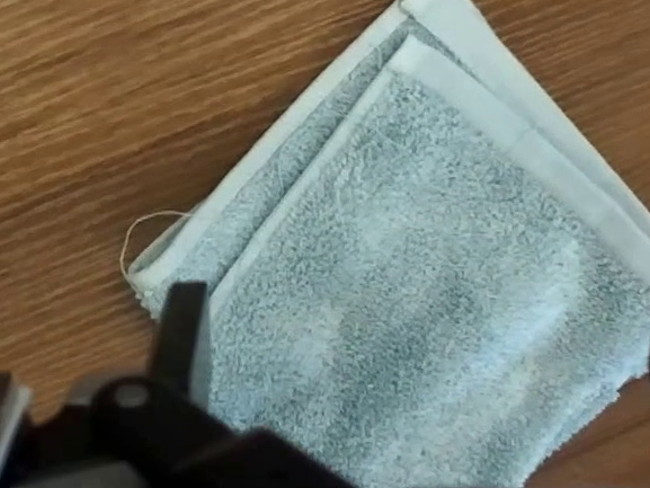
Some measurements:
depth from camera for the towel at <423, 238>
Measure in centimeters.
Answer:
Depth: 32.3 cm.
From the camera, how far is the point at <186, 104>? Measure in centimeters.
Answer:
Approximately 29.2 cm.
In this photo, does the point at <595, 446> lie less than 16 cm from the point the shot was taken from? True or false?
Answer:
False
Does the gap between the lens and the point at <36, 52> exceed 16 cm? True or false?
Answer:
True
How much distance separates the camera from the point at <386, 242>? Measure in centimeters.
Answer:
Around 32.1 cm.
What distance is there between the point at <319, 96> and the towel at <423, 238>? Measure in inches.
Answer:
They're about 2.7 in apart.
